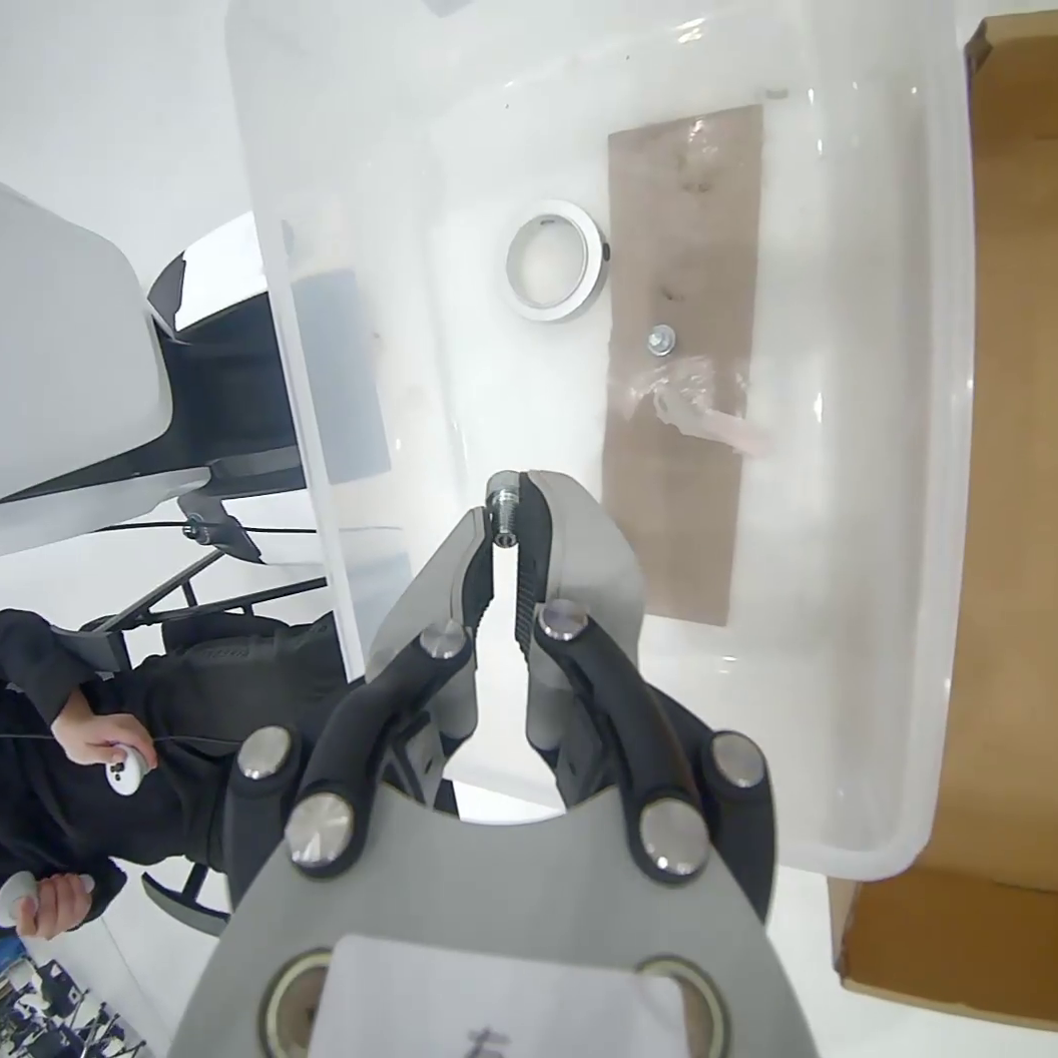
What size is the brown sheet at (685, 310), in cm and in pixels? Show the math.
Real size ≈ 21.7 cm
Edge pixels: (679, 619), (690, 119)
Apparent size = √((690 - 679)² + (619 - 119)²) = 500 px
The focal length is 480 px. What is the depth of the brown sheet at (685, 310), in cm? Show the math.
Distance = focal length × real size / apparent size = 480 × 21.7 / 500 = 20.8 cm
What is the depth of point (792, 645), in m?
0.217
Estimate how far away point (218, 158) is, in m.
1.143
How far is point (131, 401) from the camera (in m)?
0.306
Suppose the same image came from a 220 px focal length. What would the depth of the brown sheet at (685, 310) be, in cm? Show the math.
Distance = focal length × real size / apparent size = 220 × 21.7 / 500 = 9.5 cm
